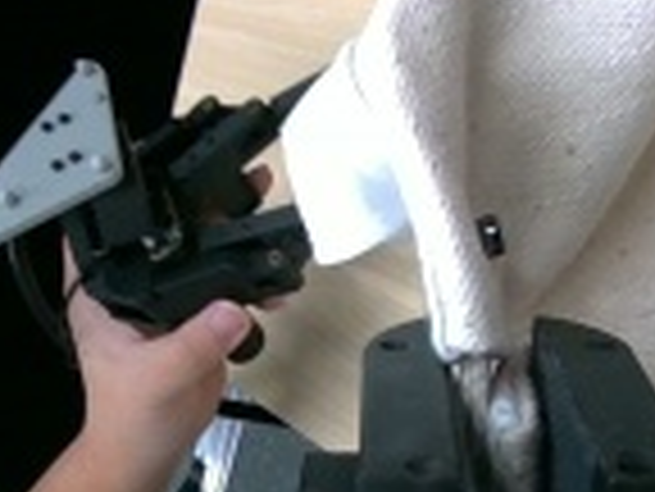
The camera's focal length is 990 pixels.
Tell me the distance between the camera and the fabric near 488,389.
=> The distance between the camera and the fabric near 488,389 comes out to 9.8 cm.
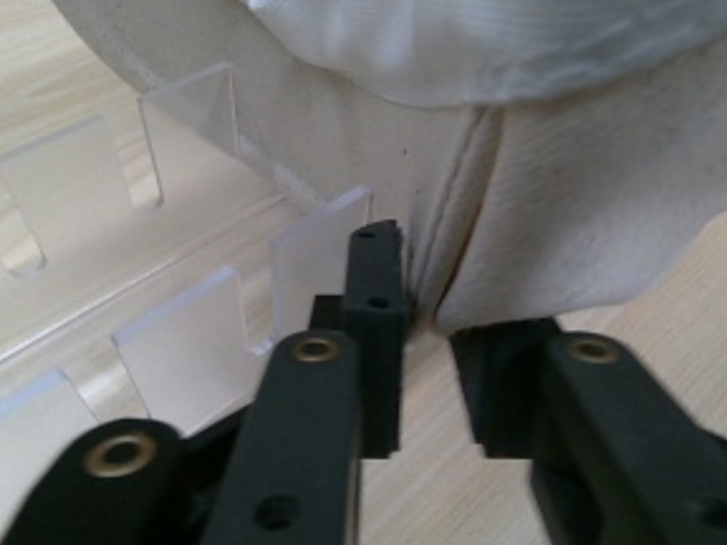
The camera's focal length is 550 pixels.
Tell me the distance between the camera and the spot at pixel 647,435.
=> The distance between the camera and the spot at pixel 647,435 comes out to 5.8 cm.
